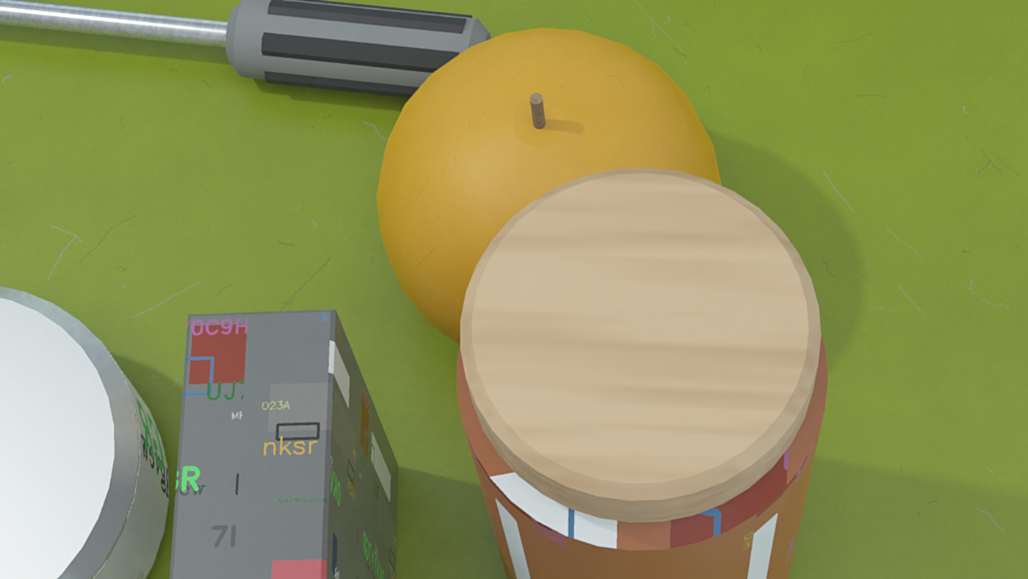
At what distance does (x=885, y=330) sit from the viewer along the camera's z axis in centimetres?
42.9

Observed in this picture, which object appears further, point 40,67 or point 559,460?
point 40,67

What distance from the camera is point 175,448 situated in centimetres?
43.0

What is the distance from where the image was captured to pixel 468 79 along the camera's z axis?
1.280 feet

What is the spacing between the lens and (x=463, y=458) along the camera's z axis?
42.4cm

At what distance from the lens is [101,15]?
463 millimetres

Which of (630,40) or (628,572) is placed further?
(630,40)

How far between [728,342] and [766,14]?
194 mm

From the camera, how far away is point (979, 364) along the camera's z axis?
0.424 metres

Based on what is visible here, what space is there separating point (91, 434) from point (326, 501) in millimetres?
87

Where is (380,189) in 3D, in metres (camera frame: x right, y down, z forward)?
(-0.028, -0.021, 0.402)

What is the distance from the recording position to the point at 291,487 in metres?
0.330

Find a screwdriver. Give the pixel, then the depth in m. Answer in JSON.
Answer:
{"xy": [291, 39], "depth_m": 0.448}

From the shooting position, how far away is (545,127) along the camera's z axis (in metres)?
0.379

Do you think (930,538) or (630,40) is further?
(630,40)

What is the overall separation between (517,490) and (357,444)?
7.1 centimetres

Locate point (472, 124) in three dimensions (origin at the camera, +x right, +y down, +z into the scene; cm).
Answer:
(-0.8, -3.3, 38.3)

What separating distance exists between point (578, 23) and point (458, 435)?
0.110 m
